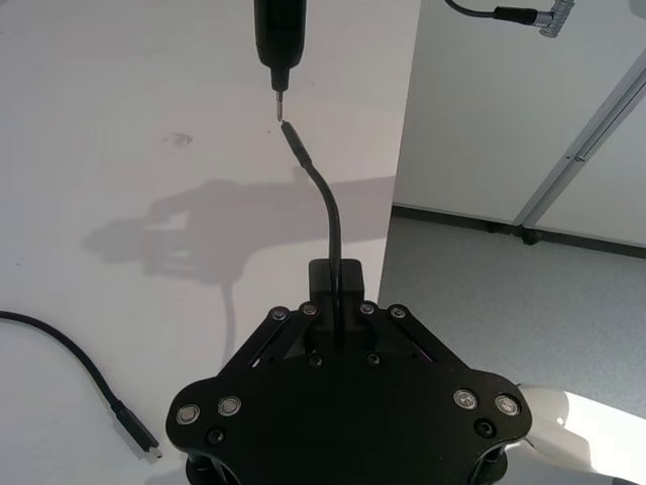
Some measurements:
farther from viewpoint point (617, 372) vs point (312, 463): point (617, 372)
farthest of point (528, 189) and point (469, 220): point (469, 220)
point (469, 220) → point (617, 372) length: 63.1cm
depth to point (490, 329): 117.3cm
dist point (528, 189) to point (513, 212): 11.0cm
